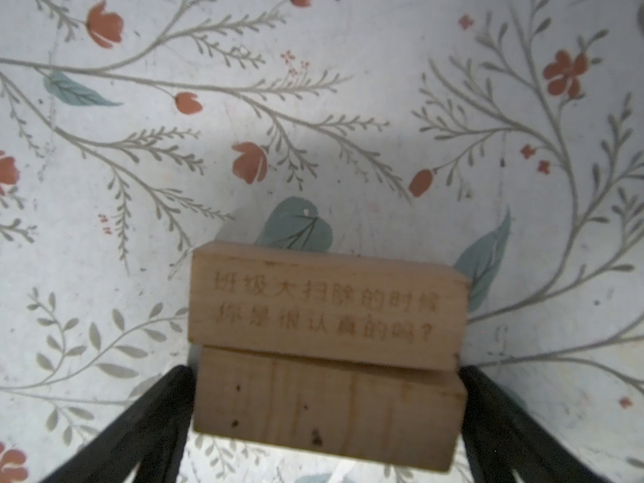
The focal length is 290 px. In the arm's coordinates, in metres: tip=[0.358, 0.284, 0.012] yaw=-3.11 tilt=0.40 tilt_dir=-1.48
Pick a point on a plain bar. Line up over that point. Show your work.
Plain bar: at (327, 405)
Where the gripper would land: (323, 382)
Gap right in the image ≈ 0.001 m
Gap up in the image ≈ 0.002 m
Image right, in the arm's axes = (cos(yaw), sin(yaw)) = (cos(-3.11), sin(-3.11)) = (-1.000, -0.032)
Image up, in the arm's axes = (-sin(yaw), cos(yaw)) = (0.032, -1.000)
Move = gap right × image right + gap up × image up = 0.001 × (-1.000, -0.032) + 0.002 × (0.032, -1.000) = (-0.001, -0.002) m
Goal = tip + move = (0.358, 0.284) + (-0.001, -0.002) = (0.357, 0.282) m
Length of the move = √((-0.001)² + (-0.002)²) = 0.002 m
Lined up before the move (within 0.02 m)? 0.002 < 0.02, so yes
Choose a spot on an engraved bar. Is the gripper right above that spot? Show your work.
Engraved bar: at (327, 309)
Where the gripper would land: (323, 382)
Gap right in the image ≈ 0.001 m
Gap up in the image ≈ 0.028 m
Image right, in the arm's axes = (cos(yaw), sin(yaw)) = (cos(-3.11), sin(-3.11)) = (-1.000, -0.032)
Image up, in the arm's axes = (-sin(yaw), cos(yaw)) = (0.032, -1.000)
Move = gap right × image right + gap up × image up = 0.001 × (-1.000, -0.032) + 0.028 × (0.032, -1.000) = (0.000, -0.028) m
Goal = tip + move = (0.358, 0.284) + (0.000, -0.028) = (0.358, 0.256) m
Length of the move = √(0.000² + (-0.028)²) = 0.028 m
Lined up (within 0.02 m)? 0.028 ≥ 0.02, so no
